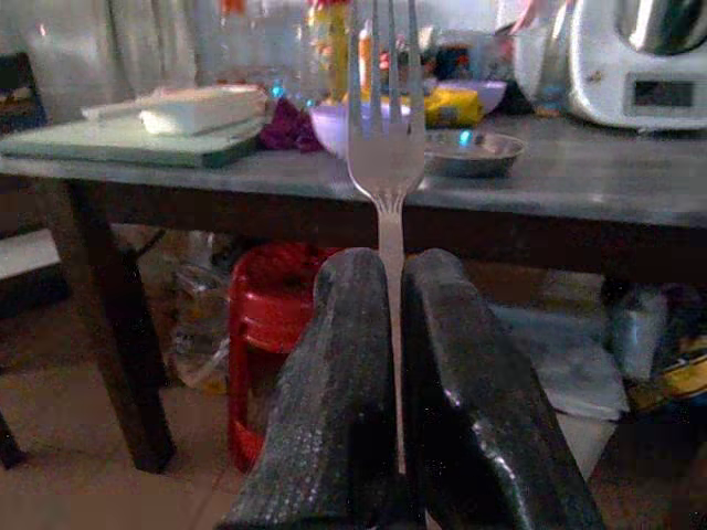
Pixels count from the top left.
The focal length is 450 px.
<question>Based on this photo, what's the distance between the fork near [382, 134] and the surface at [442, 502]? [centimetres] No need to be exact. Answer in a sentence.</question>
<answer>Taking depth into account, the fork near [382, 134] and the surface at [442, 502] are 10 centimeters apart.</answer>
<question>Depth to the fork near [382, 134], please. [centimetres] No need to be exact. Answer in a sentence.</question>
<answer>The fork near [382, 134] appears at a camera distance of 13 centimeters.</answer>
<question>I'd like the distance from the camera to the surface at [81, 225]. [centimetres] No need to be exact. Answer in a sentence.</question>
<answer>The surface at [81, 225] has a depth from the camera of 70 centimeters.</answer>
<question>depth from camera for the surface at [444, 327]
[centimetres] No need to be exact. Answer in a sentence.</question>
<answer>Judging by eye, the surface at [444, 327] is 7 centimeters from the camera.</answer>
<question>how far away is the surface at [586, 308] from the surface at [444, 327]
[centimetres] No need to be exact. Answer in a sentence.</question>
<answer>The surface at [444, 327] and the surface at [586, 308] are 108 centimeters apart.</answer>
